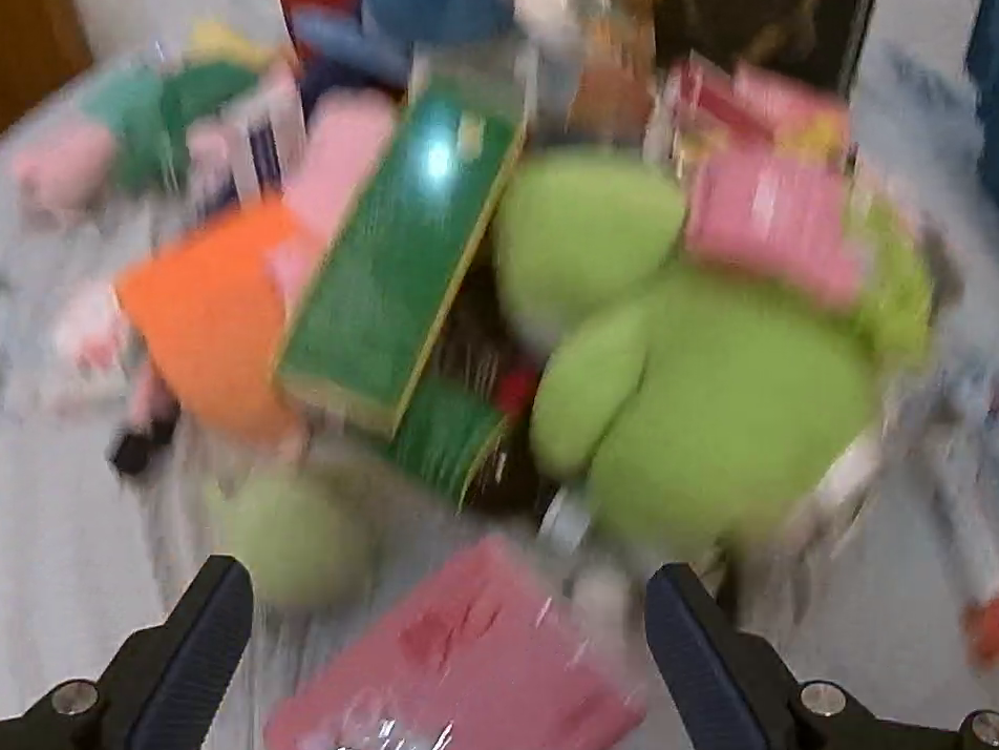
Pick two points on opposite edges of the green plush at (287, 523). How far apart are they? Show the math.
Actual size ≈ 6.4 cm
Edge pixels: (269, 465), (315, 611)
Apparent size = √((315 - 269)² + (611 - 465)²) = 153 px
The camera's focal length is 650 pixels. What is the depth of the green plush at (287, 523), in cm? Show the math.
Depth = focal length · actual size / apparent size = 650 · 6.4 / 153 = 27.2 cm
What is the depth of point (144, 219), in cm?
45.5
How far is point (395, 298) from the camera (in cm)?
23.6
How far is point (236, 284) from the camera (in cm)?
27.2
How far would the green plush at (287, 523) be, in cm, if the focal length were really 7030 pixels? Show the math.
Depth = focal length · actual size / apparent size = 7030 · 6.4 / 153 = 294.1 cm
